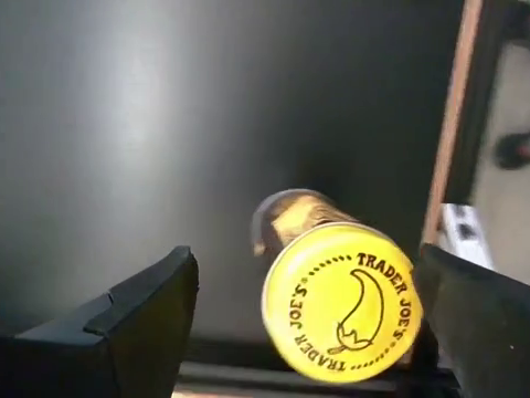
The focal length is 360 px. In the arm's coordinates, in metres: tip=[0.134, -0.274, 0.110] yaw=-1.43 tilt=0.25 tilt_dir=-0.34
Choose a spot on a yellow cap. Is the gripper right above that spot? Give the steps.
Yellow cap: pixel (359, 315)
Going straight down, the gripper lands at: (306, 265)
Offset right in the picture ≈ 0.014 m
Offset up in the picture ≈ -0.013 m
Picture right, in the arm's axes = (cos(yaw), sin(yaw)) = (cos(-1.43), sin(-1.43)) = (0.140, -0.990)
Picture up, in the arm's axes = (-sin(yaw), cos(yaw)) = (0.990, 0.140)
Move = offset right × picture right + offset up × picture up = 0.014 × (0.140, -0.990) + (-0.013) × (0.990, 0.140) = (-0.011, -0.016) m
New position = tip + move = (0.134, -0.274) + (-0.011, -0.016) = (0.123, -0.290) m
Length of the move = √((-0.011)² + (-0.016)²) = 0.019 m
Lined up (within 0.02 m)? 0.019 < 0.02, so yes
